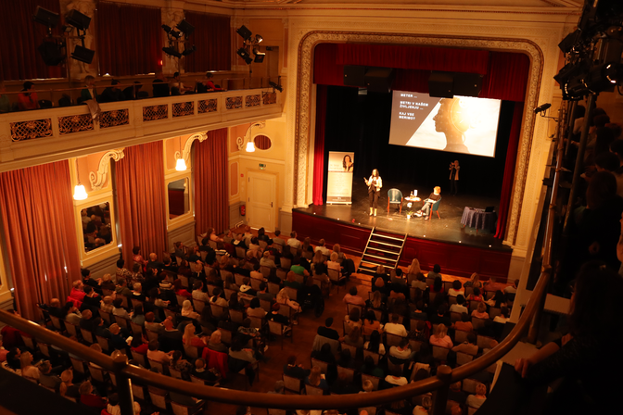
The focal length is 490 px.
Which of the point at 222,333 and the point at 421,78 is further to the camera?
the point at 421,78

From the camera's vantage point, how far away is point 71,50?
10225mm

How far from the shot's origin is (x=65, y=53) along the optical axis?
1004 centimetres

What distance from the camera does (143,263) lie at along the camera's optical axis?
11.9 meters

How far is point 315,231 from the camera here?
15.1m

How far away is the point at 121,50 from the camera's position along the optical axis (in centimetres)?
1130

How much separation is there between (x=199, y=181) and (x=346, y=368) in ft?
28.8

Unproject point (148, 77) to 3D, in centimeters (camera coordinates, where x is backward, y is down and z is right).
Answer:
(-1225, -324, -404)

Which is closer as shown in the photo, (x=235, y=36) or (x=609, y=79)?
(x=609, y=79)

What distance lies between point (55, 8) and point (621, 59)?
9829mm

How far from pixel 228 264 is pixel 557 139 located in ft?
23.3

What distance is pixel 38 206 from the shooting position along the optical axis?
10049 mm

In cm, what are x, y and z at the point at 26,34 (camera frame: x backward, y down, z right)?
(-918, -322, -531)

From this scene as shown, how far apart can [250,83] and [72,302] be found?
25.2ft

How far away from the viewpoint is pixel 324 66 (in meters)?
14.2

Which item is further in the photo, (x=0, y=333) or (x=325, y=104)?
(x=325, y=104)

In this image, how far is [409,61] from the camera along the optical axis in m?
12.8

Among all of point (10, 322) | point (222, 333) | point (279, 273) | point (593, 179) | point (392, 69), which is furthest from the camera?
point (392, 69)

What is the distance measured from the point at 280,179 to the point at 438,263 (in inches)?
216

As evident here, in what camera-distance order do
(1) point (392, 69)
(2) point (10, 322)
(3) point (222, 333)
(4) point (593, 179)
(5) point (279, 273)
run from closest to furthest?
(2) point (10, 322)
(4) point (593, 179)
(3) point (222, 333)
(5) point (279, 273)
(1) point (392, 69)

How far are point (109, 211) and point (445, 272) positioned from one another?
8.92m

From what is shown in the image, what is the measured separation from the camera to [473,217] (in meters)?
13.9

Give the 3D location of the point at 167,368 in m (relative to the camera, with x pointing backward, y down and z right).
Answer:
(-7.45, 2.43, -2.18)
